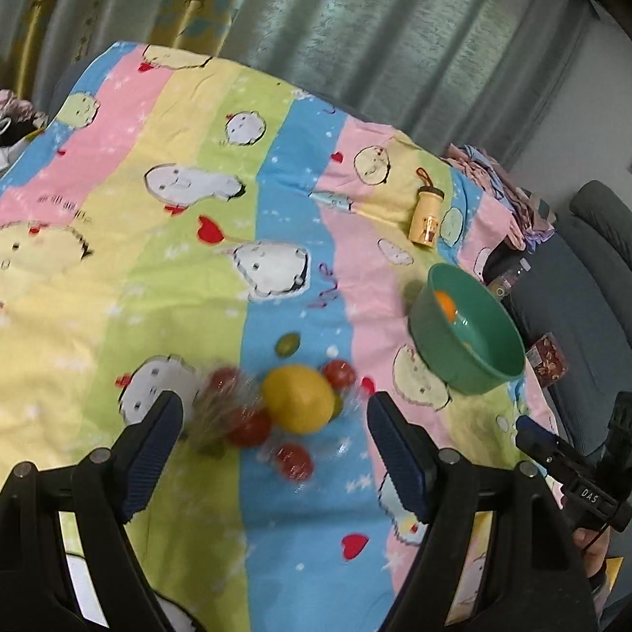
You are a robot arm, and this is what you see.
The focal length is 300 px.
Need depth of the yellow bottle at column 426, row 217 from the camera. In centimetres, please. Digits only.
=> 58.1
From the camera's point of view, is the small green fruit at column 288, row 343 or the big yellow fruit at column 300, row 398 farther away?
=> small green fruit
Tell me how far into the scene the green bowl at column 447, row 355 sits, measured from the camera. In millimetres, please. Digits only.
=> 319
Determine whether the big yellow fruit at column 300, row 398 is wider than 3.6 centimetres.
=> Yes.
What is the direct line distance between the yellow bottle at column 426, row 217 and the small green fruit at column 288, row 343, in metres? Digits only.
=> 0.505
